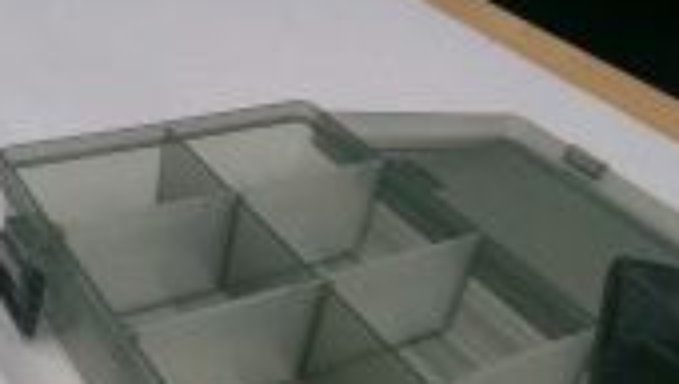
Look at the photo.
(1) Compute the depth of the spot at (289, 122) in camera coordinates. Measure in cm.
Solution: 34.8 cm or so.
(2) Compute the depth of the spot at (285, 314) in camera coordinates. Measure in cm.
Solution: 25.1 cm or so.
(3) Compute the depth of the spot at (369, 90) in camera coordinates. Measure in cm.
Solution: 47.9 cm or so.
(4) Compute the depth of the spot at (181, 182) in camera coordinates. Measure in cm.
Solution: 30.8 cm or so.
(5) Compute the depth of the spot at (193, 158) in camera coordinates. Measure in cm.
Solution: 30.0 cm or so.
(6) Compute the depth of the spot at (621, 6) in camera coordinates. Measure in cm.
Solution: 160.2 cm or so.
